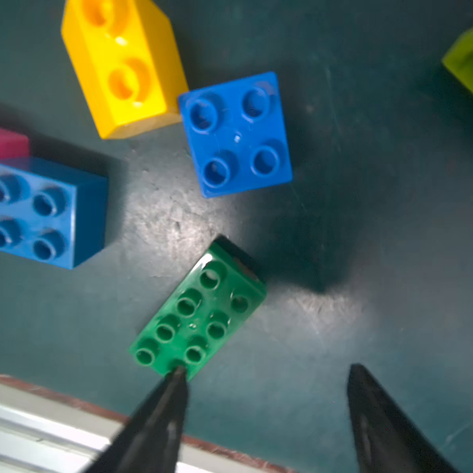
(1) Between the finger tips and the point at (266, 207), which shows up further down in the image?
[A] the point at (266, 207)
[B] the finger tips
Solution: [B] the finger tips
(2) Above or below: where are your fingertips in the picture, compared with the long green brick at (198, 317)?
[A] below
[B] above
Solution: [A] below
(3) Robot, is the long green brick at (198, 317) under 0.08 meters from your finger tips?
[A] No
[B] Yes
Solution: [B] Yes
